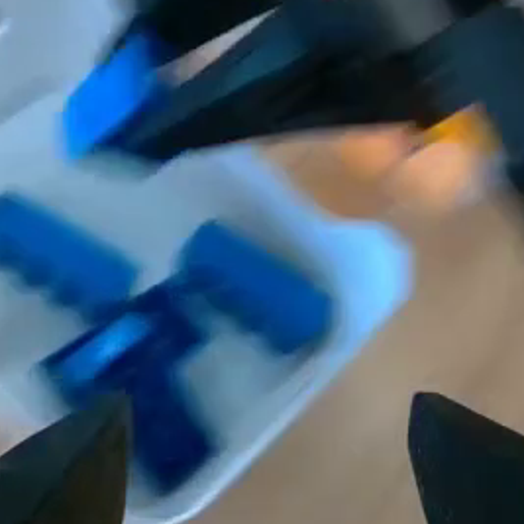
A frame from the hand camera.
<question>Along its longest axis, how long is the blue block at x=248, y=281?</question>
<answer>I make the blue block at x=248, y=281 about 68 mm.</answer>
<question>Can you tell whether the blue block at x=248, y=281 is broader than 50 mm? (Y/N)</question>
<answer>N</answer>
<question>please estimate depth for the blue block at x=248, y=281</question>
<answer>I'd estimate 261 mm.</answer>
